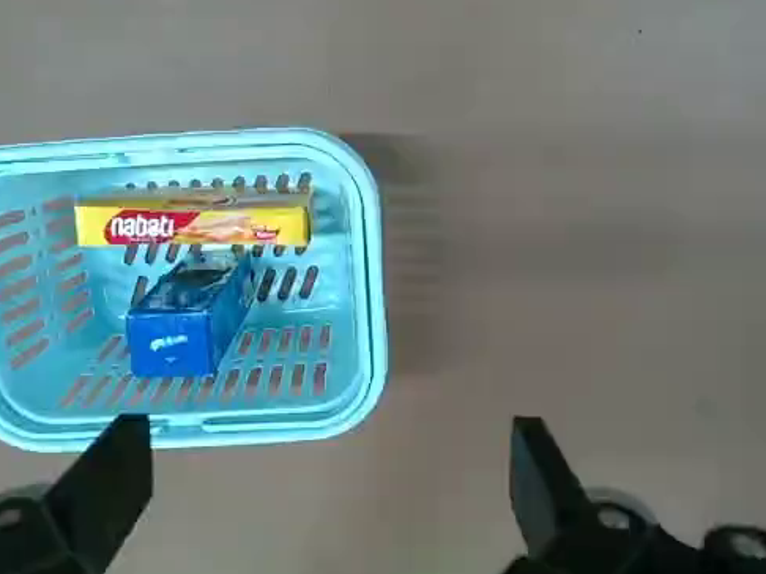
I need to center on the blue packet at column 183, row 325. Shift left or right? Left
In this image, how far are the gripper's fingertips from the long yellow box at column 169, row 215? Roughly 39.7 centimeters
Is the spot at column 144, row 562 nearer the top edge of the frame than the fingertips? No
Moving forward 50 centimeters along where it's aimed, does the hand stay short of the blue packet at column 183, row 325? No
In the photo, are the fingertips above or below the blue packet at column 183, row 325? Below
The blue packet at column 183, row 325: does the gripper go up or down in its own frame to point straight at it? Down
